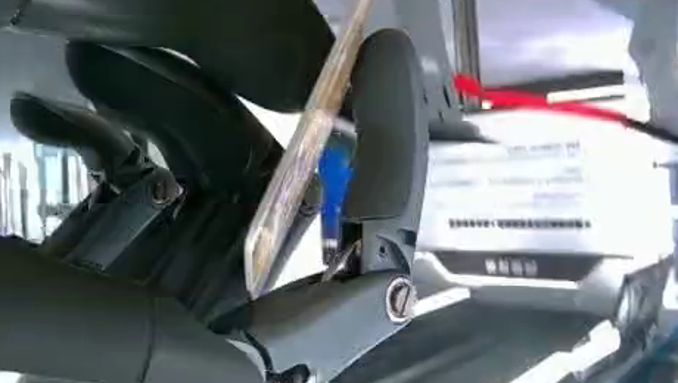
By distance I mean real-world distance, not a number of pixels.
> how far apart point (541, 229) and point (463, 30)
6.316m.
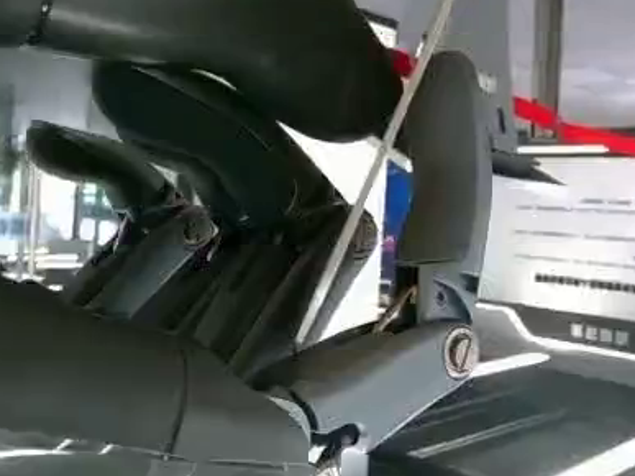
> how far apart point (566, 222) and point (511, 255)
0.861m.
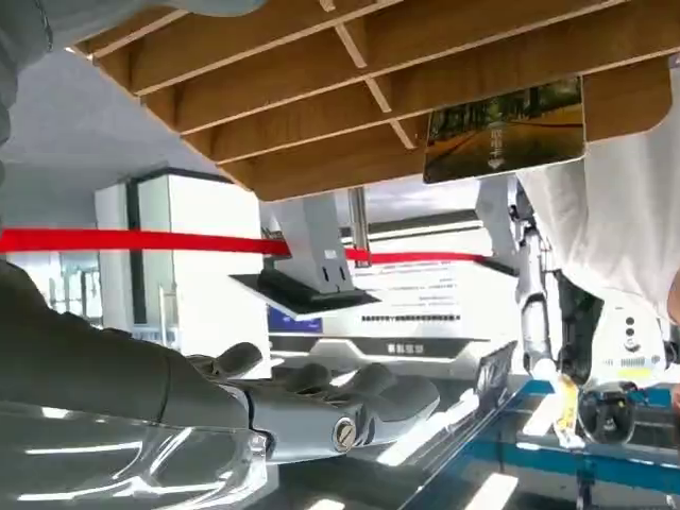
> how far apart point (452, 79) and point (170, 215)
3.427m.
